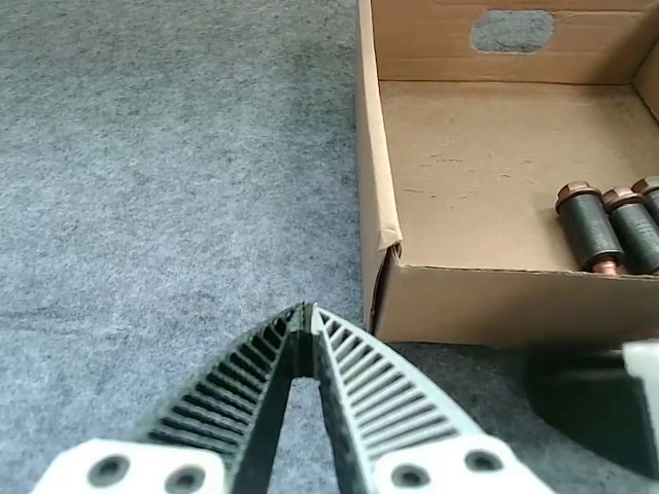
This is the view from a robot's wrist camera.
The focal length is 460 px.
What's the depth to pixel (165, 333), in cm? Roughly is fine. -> 19 cm
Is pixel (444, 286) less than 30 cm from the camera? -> yes
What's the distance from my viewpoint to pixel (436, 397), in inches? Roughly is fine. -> 4 in
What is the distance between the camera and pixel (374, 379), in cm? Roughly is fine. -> 10 cm
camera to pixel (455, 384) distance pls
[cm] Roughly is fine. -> 18 cm
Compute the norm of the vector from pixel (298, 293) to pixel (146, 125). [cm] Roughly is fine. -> 15 cm
